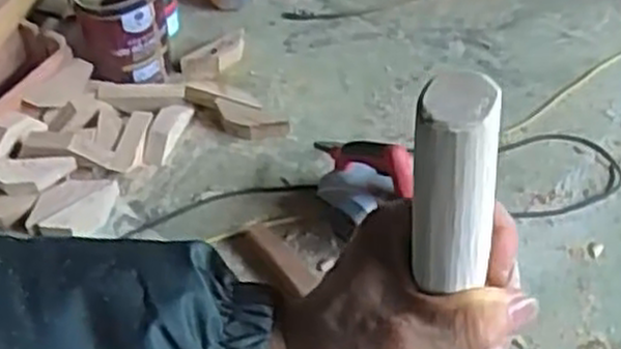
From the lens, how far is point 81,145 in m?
1.423

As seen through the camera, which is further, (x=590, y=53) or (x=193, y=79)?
(x=590, y=53)

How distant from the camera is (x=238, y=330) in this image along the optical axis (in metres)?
0.383

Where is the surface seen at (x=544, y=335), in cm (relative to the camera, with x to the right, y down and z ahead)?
(35.6, 24.5, 128.5)

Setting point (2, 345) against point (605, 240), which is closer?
point (2, 345)

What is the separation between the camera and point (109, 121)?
1.535 meters

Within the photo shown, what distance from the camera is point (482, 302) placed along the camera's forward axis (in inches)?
13.78

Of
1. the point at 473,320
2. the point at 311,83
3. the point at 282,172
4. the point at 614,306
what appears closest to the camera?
the point at 473,320

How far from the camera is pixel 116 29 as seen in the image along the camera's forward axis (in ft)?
4.944

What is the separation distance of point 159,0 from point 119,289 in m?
1.264

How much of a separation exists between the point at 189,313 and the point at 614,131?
1.385m

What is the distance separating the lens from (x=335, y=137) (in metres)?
1.598

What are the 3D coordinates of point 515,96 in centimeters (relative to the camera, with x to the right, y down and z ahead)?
(41.2, -15.7, 168.7)

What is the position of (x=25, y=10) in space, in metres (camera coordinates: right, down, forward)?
(-0.570, -0.328, 1.613)

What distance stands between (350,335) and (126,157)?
1.169 meters

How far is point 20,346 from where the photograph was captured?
36.7cm

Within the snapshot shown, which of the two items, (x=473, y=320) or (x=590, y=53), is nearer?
(x=473, y=320)

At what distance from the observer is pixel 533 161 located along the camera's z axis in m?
1.546

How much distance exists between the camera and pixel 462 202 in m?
0.313

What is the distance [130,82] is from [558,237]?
2.733ft

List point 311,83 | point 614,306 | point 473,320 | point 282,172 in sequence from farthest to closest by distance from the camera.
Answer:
point 311,83
point 282,172
point 614,306
point 473,320

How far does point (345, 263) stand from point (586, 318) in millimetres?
1060

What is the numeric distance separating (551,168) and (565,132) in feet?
0.322
